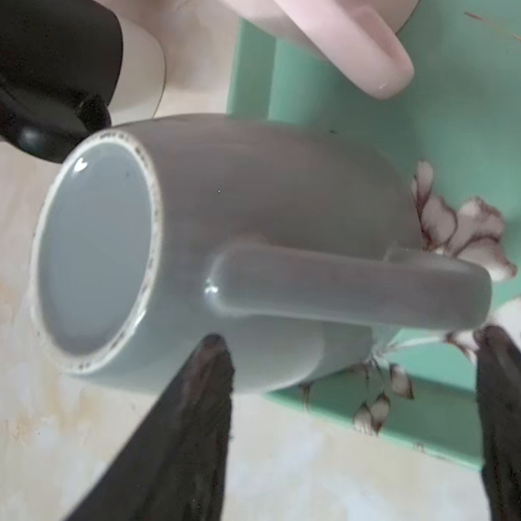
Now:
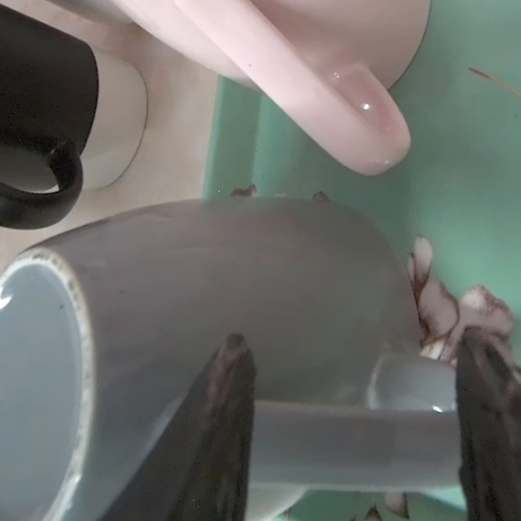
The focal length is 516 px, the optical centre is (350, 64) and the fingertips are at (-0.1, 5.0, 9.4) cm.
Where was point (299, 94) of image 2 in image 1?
[323, 18]
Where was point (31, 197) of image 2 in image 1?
[71, 134]
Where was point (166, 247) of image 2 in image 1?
[212, 136]
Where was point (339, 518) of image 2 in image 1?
[352, 401]
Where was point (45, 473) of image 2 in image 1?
[120, 294]
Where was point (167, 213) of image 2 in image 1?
[209, 119]
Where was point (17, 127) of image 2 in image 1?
[51, 79]
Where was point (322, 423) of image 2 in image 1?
[340, 271]
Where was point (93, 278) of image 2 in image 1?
[157, 149]
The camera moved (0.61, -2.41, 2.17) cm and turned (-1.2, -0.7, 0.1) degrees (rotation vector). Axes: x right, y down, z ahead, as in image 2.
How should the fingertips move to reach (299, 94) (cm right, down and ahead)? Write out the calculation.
In image 1: (323, 18)
Lens distortion: small
Corrected for the turn = (323, 18) rotated by (1.2, 0.7, -0.1) degrees = (329, 7)
Shift in y = 7 - 94 = -87 px
Pixels from centre = 7 - 64 = -57 px
Depth = (focal length × move down - pixels from centre × move ahead) / shift = (516 × (-2.41) - (-57) × 2.17) / (-87) = (-1243.56 - (-123.69)) / (-87) = -1119.87 / (-87) = 12.9 cm
Right of the camera = (x - centre x) × depth / focal length = (299 - 350) × 12.9 / 516 = -1.3 cm
Down from the camera = (y - centre y) × depth / focal length = (94 - 64) × 12.9 / 516 = 0.8 cm
From the fingertips = (right, down, depth) - fingertips = (-1.3, 0.8, 12.9) - (-0.1, 5.0, 9.4) = (-1.2, -4.2, 3.5) cm
Between the fingers? no
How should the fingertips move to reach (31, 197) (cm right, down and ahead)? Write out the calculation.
In image 1: (71, 134)
Lens distortion: small
Corrected for the turn = (71, 134) rotated by (1.2, 0.7, -0.1) degrees = (80, 123)
Shift in y = 123 - 197 = -74 px
Pixels from centre = 123 - 64 = 59 px
Depth = (focal length × move down - pixels from centre × move ahead) / shift = (516 × (-2.41) - 59 × 2.17) / (-74) = (-1243.56 - 128.03) / (-74) = -1371.59 / (-74) = 18.5 cm
Right of the camera ≈ -11.4 cm
Down from the camera ≈ 4.5 cm
From the fingertips = (right, down, depth) - fingertips = (-11.4, 4.5, 18.5) - (-0.1, 5.0, 9.4) = (-11.3, -0.5, 9.1) cm
Between the fingers? no
